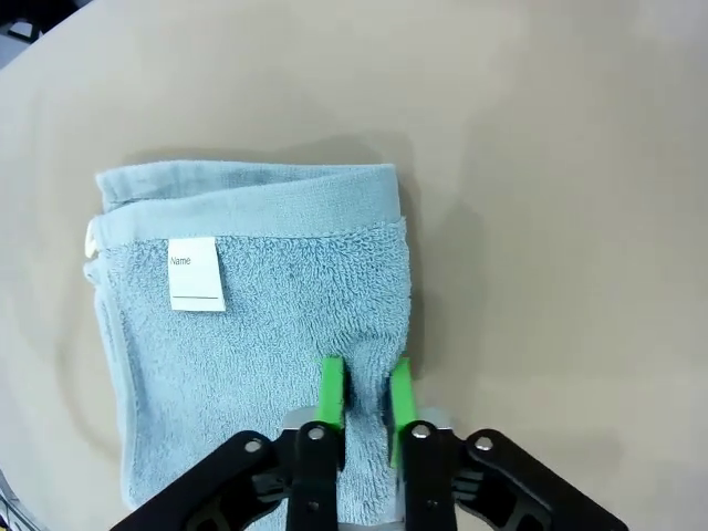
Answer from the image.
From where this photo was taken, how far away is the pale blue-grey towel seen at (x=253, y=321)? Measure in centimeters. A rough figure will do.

15cm.

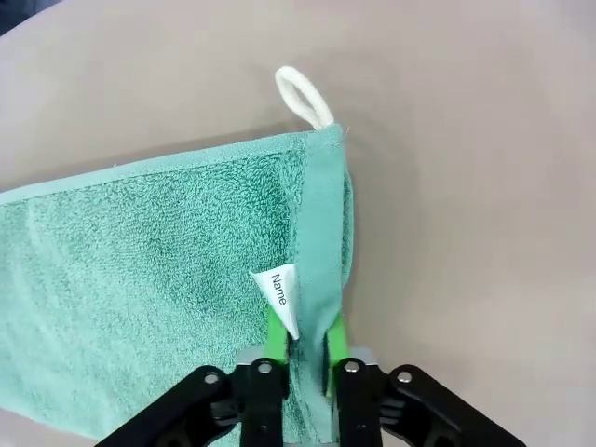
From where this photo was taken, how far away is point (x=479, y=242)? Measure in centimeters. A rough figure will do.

15cm.

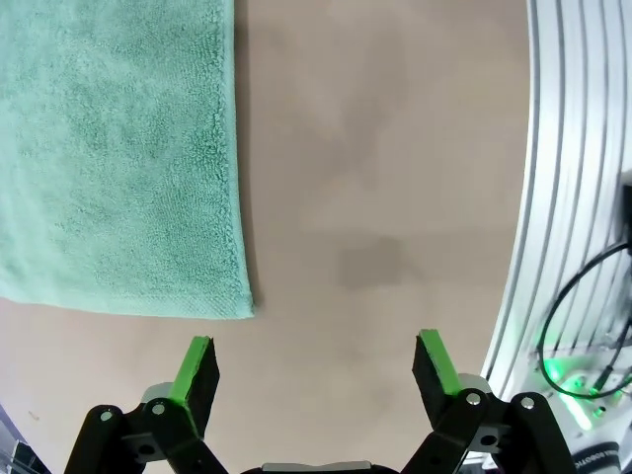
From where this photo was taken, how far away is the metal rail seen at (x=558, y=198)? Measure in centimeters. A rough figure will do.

30cm.

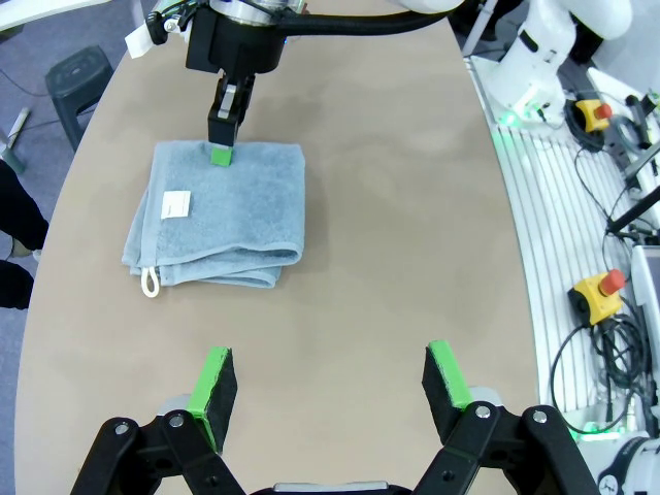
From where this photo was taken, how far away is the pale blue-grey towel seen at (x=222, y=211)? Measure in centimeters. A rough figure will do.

40cm.

